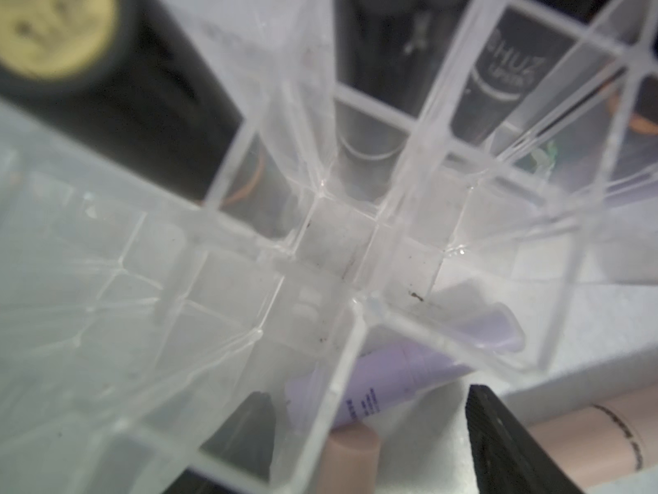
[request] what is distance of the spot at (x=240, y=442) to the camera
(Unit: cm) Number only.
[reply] 7.5
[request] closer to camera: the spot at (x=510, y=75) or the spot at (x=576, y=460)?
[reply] spot at (x=510, y=75)
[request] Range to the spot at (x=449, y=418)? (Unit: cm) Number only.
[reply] 9.2
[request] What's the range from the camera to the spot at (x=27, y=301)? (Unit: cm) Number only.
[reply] 10.1
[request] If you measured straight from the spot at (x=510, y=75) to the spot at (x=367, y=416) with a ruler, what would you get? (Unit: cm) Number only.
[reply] 10.2
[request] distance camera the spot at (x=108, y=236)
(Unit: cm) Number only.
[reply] 10.1
